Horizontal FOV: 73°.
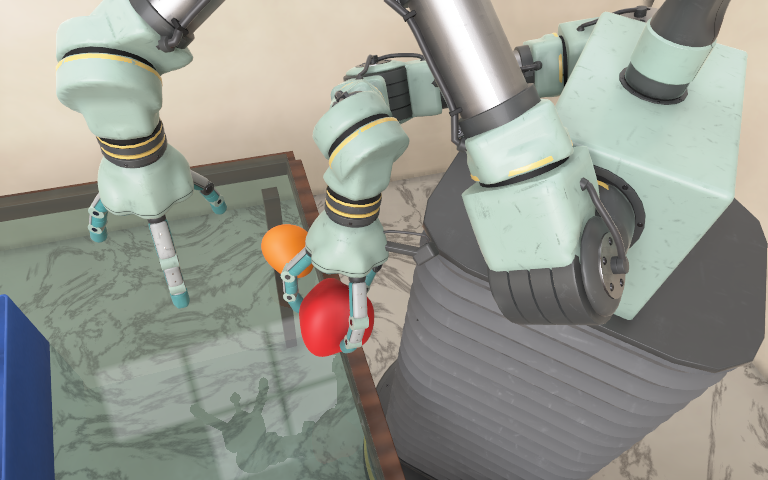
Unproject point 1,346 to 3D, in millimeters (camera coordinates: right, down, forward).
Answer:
(-583, 162, 795)

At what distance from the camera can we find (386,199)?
213.6 cm

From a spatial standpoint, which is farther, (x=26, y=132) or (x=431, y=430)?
(x=26, y=132)

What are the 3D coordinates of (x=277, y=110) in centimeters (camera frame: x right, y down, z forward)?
(-35.9, -43.6, 175.6)

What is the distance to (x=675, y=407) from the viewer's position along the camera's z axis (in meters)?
0.679

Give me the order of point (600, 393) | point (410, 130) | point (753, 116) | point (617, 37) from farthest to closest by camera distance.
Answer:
point (410, 130)
point (753, 116)
point (600, 393)
point (617, 37)

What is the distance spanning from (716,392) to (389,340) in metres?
1.076

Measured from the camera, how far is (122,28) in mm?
406

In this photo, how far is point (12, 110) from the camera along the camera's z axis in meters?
1.478

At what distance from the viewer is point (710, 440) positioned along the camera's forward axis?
159.2 centimetres

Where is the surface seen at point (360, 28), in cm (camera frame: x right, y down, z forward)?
(-7.3, -65.8, 162.1)

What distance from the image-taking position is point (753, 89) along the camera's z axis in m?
1.584

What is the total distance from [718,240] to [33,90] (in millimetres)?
1666

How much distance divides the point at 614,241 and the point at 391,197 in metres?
1.733

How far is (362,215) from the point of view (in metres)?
0.538

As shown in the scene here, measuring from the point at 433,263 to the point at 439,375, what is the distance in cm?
25.9

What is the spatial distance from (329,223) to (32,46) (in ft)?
4.214

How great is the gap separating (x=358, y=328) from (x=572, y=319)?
0.231m

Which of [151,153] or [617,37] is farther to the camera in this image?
[617,37]

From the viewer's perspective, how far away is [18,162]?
160.5 cm

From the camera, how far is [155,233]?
0.536m

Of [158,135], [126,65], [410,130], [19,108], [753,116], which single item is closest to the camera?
[126,65]

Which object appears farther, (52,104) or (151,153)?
(52,104)
